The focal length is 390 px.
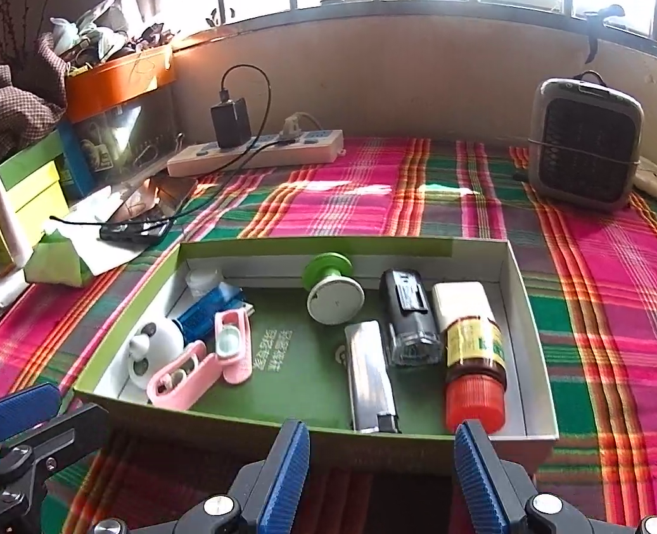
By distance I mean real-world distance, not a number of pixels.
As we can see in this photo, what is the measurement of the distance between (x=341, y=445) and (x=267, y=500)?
75mm

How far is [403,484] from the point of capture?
0.495 feet

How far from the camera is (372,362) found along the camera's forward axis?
0.644 feet

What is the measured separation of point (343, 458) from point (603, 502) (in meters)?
0.125

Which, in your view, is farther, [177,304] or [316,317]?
[177,304]

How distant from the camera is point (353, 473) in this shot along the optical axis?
158mm

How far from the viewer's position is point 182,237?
374 mm

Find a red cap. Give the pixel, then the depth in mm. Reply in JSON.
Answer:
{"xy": [476, 402], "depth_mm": 148}

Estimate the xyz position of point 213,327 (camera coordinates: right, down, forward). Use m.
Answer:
(-0.074, 0.036, 0.241)

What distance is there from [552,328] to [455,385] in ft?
0.334

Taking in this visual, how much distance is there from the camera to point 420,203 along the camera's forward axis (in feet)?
1.206

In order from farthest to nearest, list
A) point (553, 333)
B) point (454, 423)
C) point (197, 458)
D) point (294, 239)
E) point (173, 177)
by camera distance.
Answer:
point (173, 177) → point (294, 239) → point (553, 333) → point (197, 458) → point (454, 423)

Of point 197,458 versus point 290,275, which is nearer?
point 197,458

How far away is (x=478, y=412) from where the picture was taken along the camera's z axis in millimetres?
147

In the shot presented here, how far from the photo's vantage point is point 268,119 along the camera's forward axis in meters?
0.643

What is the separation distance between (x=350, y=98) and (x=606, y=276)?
46.5cm

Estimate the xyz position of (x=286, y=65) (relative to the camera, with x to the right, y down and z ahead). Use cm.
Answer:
(-7.8, -33.5, 58.3)

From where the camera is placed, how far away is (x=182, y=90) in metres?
0.663
